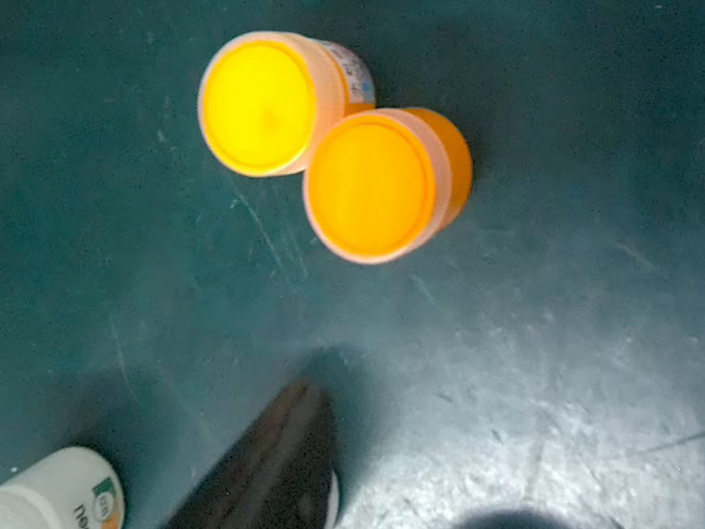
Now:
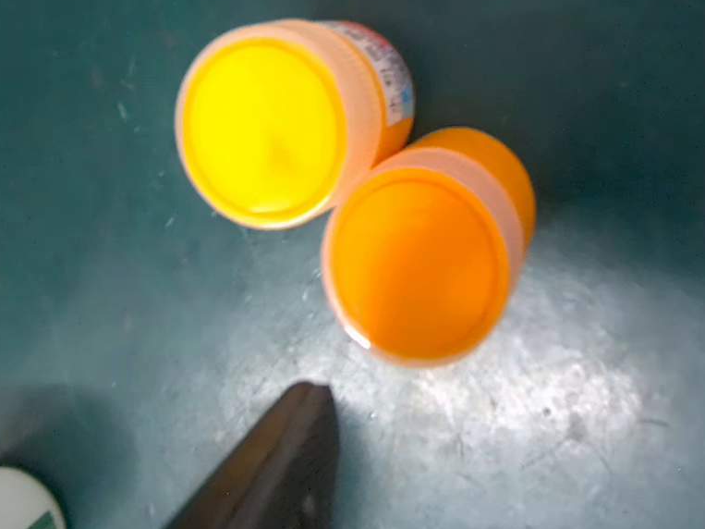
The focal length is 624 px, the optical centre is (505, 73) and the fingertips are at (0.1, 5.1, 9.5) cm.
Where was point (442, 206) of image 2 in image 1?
[384, 140]
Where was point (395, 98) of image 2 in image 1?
[356, 85]
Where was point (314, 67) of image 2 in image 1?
[290, 54]
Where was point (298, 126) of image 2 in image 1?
[282, 98]
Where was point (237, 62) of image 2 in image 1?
[238, 59]
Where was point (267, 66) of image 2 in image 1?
[258, 58]
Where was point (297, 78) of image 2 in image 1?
[280, 64]
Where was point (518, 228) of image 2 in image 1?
[450, 163]
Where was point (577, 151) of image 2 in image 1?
[498, 114]
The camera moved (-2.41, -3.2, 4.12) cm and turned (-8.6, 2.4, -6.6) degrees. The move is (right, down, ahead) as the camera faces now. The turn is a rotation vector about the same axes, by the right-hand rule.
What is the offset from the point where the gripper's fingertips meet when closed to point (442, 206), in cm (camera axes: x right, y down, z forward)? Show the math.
Same point in image 1: (384, 140)
Lens distortion: small
With the camera's turn undone = (384, 140) rotated by (8.6, -2.4, 6.6) degrees = (356, 30)
Disparity in y = 30 - 206 = -176 px
Pixels from centre = 30 - 73 = -43 px
Depth = (focal length * move down - pixels from centre * move ahead) / disparity = (624 * (-3.2) - (-43) * 4.12) / (-176) = (-1996.8 - (-177.16)) / (-176) = -1819.64 / (-176) = 10.3 cm
Right of the camera = (x - centre x) * depth / focal length = (442 - 505) * 10.3 / 624 = -1.0 cm
Down from the camera = (y - centre y) * depth / focal length = (206 - 73) * 10.3 / 624 = 2.2 cm
From the fingertips = (right, down, depth) - fingertips = (-1.0, 2.2, 10.3) - (0.1, 5.1, 9.5) = (-1.1, -2.9, 0.8) cm
Between the fingers? no
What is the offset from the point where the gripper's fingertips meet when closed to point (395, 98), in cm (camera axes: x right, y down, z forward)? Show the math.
Same point in image 1: (356, 85)
Lens distortion: small
With the camera's turn undone = (356, 85) rotated by (8.6, -2.4, 6.6) degrees = (331, -29)
Disparity in y = -29 - 98 = -127 px
Pixels from centre = -29 - 73 = -102 px
Depth = (focal length * move down - pixels from centre * move ahead) / disparity = (624 * (-3.2) - (-102) * 4.12) / (-127) = (-1996.8 - (-420.24)) / (-127) = -1576.56 / (-127) = 12.4 cm
Right of the camera = (x - centre x) * depth / focal length = (395 - 505) * 12.4 / 624 = -2.2 cm
Down from the camera = (y - centre y) * depth / focal length = (98 - 73) * 12.4 / 624 = 0.5 cm
From the fingertips = (right, down, depth) - fingertips = (-2.2, 0.5, 12.4) - (0.1, 5.1, 9.5) = (-2.3, -4.6, 2.9) cm
Between the fingers? no
